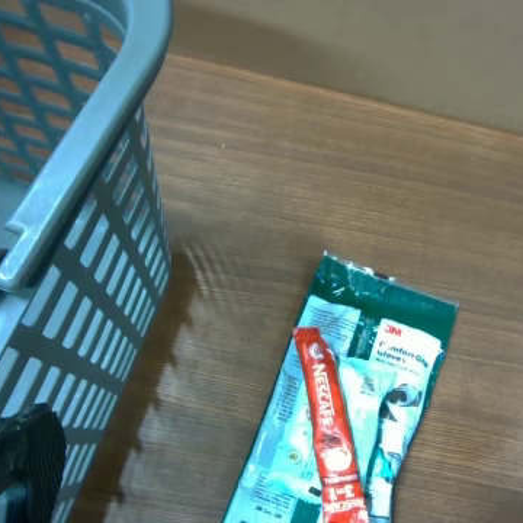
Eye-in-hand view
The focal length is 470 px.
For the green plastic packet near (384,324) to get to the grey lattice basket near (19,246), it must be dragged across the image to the left.
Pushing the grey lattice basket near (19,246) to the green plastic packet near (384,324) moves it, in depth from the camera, farther
